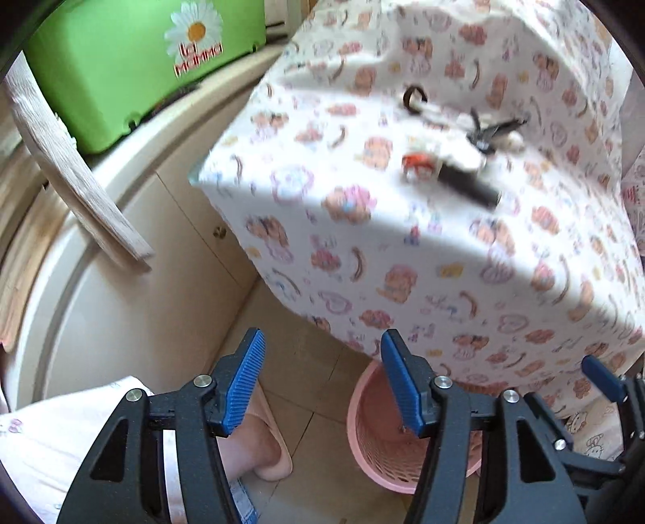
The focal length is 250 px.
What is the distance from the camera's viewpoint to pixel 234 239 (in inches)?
16.90

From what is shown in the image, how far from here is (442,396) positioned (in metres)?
0.065

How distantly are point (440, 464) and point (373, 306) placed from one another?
177 millimetres

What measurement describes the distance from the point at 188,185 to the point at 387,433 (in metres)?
0.560

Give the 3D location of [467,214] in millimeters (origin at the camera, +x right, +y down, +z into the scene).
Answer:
(98, -37, 142)

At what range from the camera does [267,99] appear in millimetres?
213

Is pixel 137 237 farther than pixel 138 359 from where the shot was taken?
No

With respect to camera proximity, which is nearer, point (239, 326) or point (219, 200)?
point (219, 200)

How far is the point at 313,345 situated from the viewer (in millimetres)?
517

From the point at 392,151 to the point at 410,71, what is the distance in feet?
0.487

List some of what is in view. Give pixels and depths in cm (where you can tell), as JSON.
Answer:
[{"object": "pink slipper", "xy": [277, 468], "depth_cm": 37.2}, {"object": "dark ring", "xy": [415, 96]}, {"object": "wooden board", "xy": [68, 161]}, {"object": "cream cabinet", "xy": [161, 250], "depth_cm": 26.6}, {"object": "cartoon-print cloth", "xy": [403, 241], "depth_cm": 14.5}]

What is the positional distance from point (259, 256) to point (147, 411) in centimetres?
17.5

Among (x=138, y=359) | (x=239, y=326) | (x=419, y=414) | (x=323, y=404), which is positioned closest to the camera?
(x=419, y=414)

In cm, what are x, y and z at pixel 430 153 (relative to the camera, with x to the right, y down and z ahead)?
(7.1, -7.5, 13.6)

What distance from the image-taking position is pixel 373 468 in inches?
9.22

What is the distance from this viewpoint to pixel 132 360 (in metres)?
0.250

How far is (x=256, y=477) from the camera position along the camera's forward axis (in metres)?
0.374

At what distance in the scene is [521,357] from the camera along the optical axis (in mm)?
185
